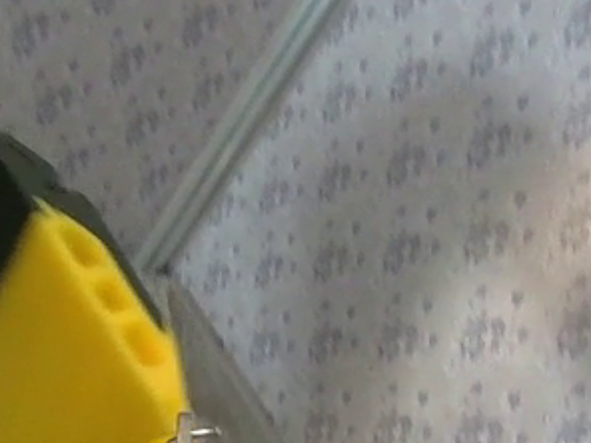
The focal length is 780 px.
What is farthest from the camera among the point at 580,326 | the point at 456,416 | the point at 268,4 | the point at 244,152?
the point at 244,152

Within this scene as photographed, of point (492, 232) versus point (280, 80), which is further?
point (280, 80)

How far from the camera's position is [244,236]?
93.7cm

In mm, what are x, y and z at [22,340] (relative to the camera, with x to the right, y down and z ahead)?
(-58, 25, 159)

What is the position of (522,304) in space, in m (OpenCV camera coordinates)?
(0.193, 0.072, 0.711)

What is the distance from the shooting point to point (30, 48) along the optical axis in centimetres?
72.3

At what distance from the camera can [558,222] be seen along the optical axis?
2.303ft

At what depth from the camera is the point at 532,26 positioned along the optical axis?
29.22 inches

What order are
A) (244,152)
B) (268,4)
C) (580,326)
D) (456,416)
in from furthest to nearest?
(244,152), (268,4), (456,416), (580,326)

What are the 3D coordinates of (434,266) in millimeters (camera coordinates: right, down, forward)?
(129, 43, 769)

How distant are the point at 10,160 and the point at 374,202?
0.68 metres

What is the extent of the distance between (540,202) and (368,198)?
17.7 cm

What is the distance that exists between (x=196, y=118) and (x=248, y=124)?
63 millimetres

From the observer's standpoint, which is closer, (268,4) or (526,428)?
(526,428)

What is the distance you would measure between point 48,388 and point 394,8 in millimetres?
743

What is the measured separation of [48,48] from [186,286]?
367 mm

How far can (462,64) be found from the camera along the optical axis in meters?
0.78

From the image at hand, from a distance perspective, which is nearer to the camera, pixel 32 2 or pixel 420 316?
pixel 32 2

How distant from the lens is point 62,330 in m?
0.16

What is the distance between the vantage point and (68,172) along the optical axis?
849mm

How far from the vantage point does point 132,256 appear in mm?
999

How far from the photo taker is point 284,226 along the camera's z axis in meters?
0.90

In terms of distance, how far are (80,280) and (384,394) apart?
2.162ft
